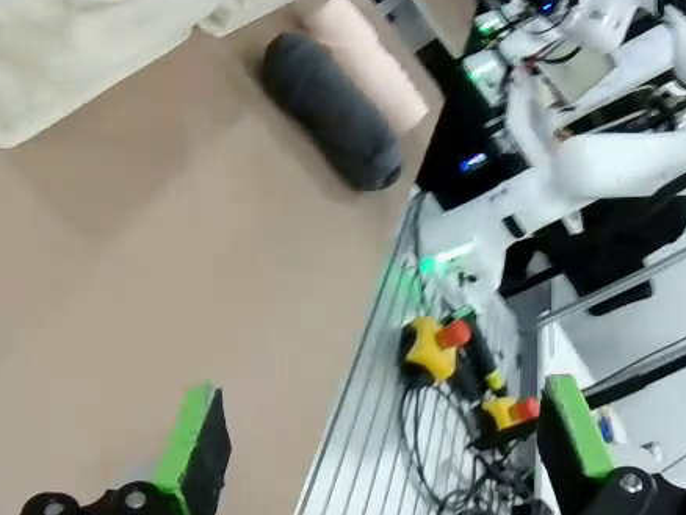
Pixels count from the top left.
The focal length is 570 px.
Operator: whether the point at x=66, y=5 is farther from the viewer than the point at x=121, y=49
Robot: No.
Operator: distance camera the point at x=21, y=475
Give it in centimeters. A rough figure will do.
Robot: 26cm.
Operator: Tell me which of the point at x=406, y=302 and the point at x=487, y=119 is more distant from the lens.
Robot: The point at x=487, y=119.
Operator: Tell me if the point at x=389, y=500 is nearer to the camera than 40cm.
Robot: No.
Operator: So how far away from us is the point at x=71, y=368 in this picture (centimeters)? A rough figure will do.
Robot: 32cm.
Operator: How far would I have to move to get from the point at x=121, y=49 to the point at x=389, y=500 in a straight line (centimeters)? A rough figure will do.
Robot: 61cm.
